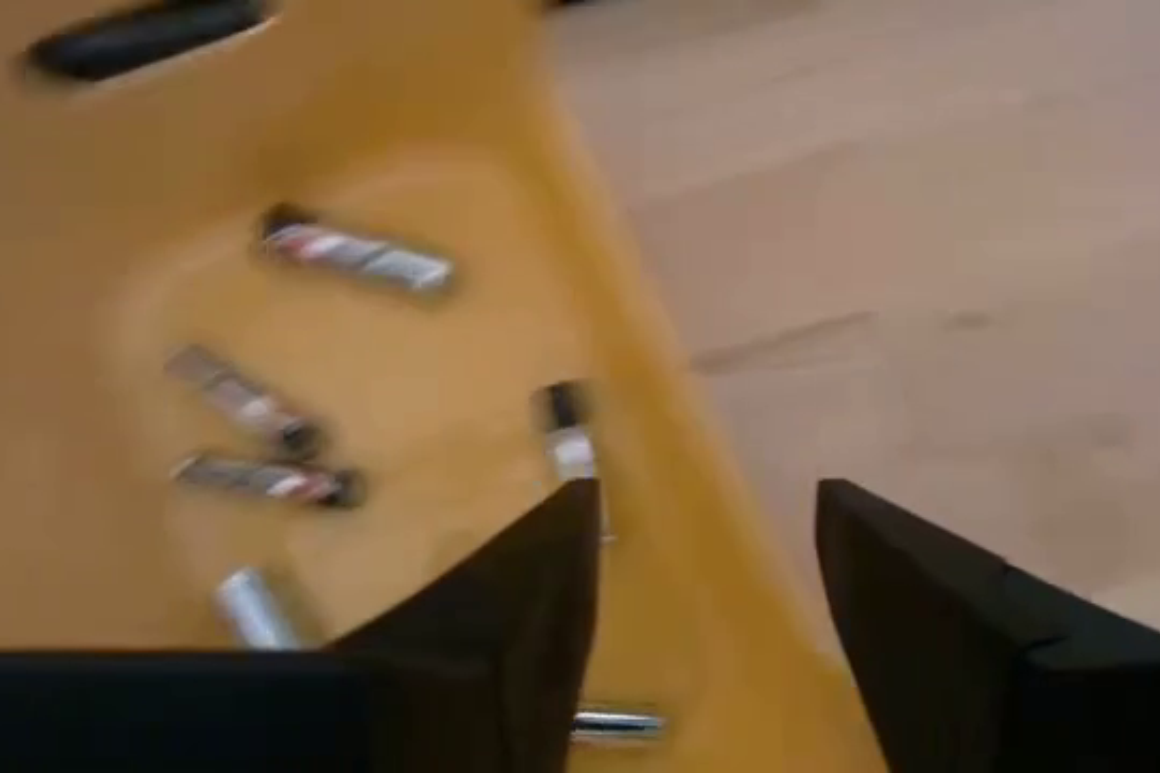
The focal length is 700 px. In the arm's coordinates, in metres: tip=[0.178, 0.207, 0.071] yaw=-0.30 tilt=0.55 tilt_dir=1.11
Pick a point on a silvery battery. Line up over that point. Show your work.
Silvery battery: pixel (245, 598)
Spot straight below the gripper: (663, 519)
Offset right in the picture ≈ -0.103 m
Offset up in the picture ≈ -0.018 m
Picture right, in the arm's axes = (cos(yaw), sin(yaw)) = (cos(-0.30), sin(-0.30)) = (0.955, -0.296)
Picture up, in the arm's axes = (-sin(yaw), cos(yaw)) = (0.296, 0.955)
Move = offset right * picture right + offset up * picture up = -0.103 * (0.955, -0.296) + (-0.018) * (0.296, 0.955) = (-0.104, 0.013) m
Target = tip + move = (0.178, 0.207) + (-0.104, 0.013) = (0.074, 0.220) m
Distance to move = sqrt((-0.104)^2 + 0.013^2) = 0.105 m
Lined up before the move (within 0.02 m)? 0.105 >= 0.02, so no
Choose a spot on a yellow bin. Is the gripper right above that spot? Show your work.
Yellow bin: pixel (370, 110)
Spot straight below the gripper: (663, 519)
Offset right in the picture ≈ -0.073 m
Offset up in the picture ≈ 0.098 m
Picture right, in the arm's axes = (cos(yaw), sin(yaw)) = (cos(-0.30), sin(-0.30)) = (0.955, -0.296)
Picture up, in the arm's axes = (-sin(yaw), cos(yaw)) = (0.296, 0.955)
Move = offset right * picture right + offset up * picture up = -0.073 * (0.955, -0.296) + 0.098 * (0.296, 0.955) = (-0.041, 0.115) m
Target = tip + move = (0.178, 0.207) + (-0.041, 0.115) = (0.137, 0.322) m
Distance to move = sqrt((-0.041)^2 + 0.115^2) = 0.122 m
Lined up (within 0.02 m)? 0.122 >= 0.02, so no
